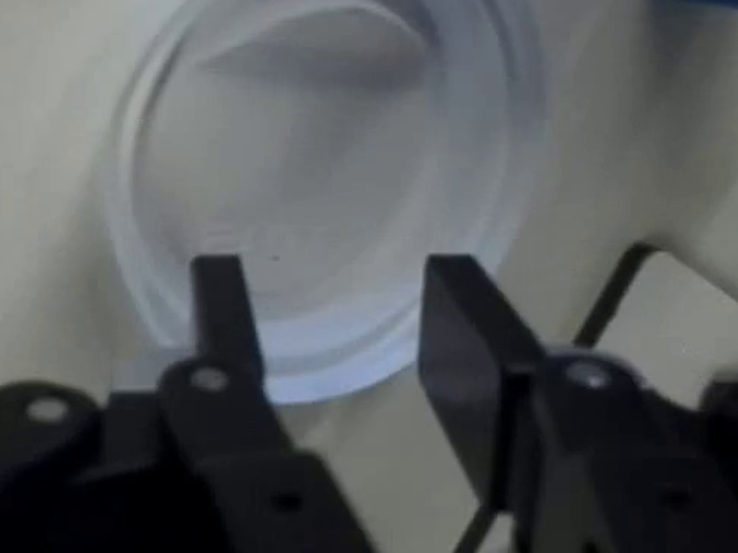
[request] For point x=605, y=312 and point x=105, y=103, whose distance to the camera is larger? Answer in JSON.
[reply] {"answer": "point x=605, y=312"}
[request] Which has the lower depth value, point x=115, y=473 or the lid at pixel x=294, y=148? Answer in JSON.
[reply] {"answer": "point x=115, y=473"}
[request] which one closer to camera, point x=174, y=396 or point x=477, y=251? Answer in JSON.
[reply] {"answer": "point x=174, y=396"}
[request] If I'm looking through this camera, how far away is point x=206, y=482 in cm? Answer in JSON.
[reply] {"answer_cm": 10.2}
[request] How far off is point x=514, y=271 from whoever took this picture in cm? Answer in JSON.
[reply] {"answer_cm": 26.7}
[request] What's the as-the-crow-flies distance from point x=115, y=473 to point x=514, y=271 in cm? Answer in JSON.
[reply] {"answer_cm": 16.3}
